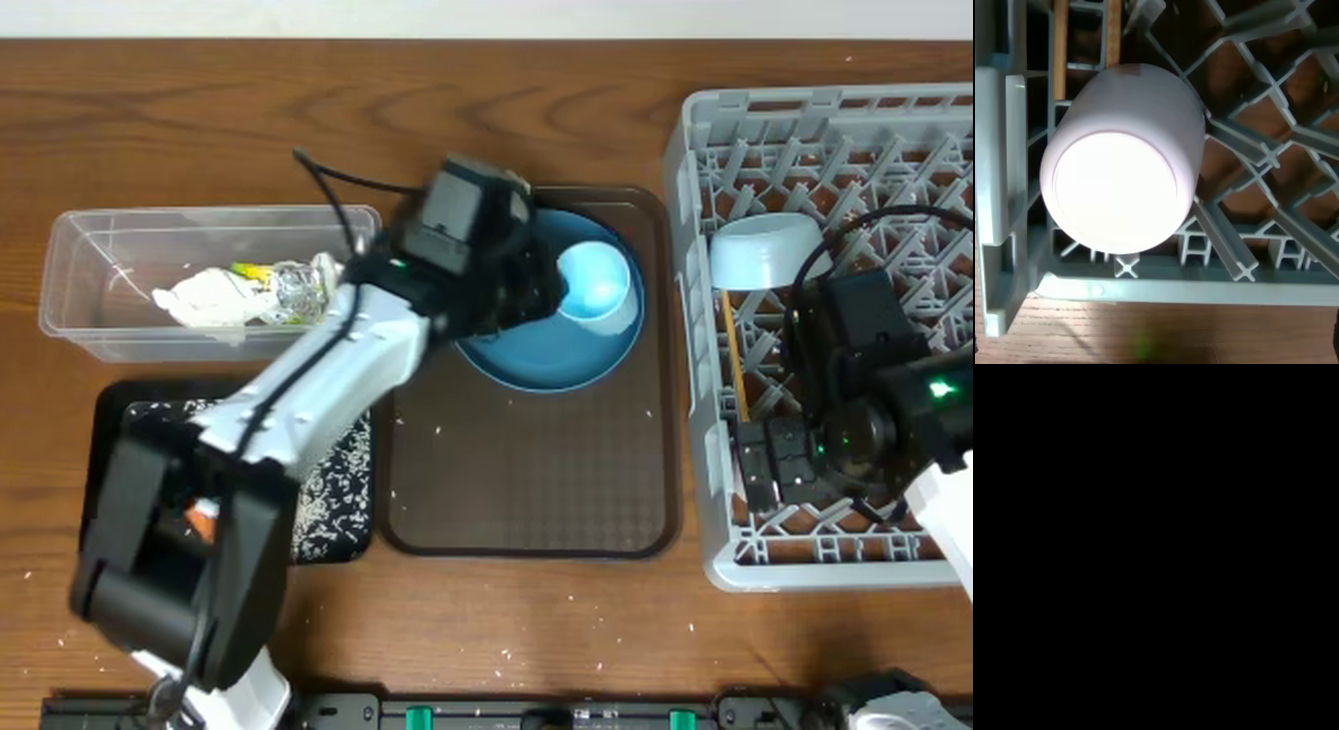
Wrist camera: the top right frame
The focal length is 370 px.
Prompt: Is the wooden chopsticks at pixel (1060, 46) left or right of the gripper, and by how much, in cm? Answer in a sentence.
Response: The horizontal offset in the image from the tool tip to the wooden chopsticks at pixel (1060, 46) is 4.4 cm left.

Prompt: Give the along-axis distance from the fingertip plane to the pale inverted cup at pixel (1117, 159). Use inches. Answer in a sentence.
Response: To be level with the pale inverted cup at pixel (1117, 159), the gripper must still advance 1.9 in.

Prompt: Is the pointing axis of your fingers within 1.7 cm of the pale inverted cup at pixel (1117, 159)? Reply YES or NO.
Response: NO

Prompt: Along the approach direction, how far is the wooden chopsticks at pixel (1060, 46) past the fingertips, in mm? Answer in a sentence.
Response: The remaining forward travel before the fingers are even with the wooden chopsticks at pixel (1060, 46) is 131 mm.

